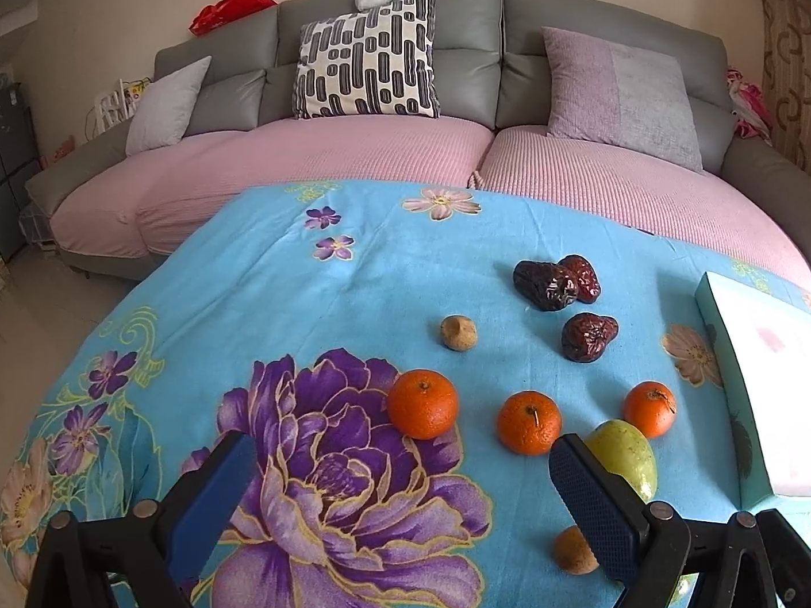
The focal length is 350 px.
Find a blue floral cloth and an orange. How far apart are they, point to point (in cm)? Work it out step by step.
Blue floral cloth: pixel (366, 549), depth ≈ 14.6 cm
Orange: pixel (421, 398), depth ≈ 17.8 cm
Difference across the image ≈ 7.5 cm
Depth difference = 17.8 - 14.6 = 3.2 cm
Straight-line distance = sqrt(difference across the image^2 + depth difference^2) = sqrt(7.5^2 + 3.2^2) = 8.2 cm
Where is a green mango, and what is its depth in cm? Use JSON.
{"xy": [618, 445], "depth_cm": 14.7}
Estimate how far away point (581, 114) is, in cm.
58.6
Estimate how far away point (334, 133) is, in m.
0.646
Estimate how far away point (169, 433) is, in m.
0.188
